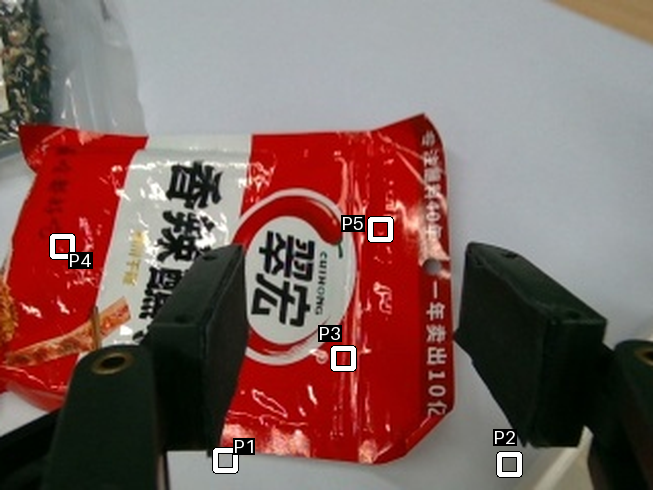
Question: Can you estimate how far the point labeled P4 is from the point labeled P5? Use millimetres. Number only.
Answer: 148

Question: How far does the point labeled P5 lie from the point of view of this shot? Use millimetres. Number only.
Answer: 208

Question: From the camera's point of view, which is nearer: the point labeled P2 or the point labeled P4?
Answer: point labeled P2

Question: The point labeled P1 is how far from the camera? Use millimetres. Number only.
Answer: 177

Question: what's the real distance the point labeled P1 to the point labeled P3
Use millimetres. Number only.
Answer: 63

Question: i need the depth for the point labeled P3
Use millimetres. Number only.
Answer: 187

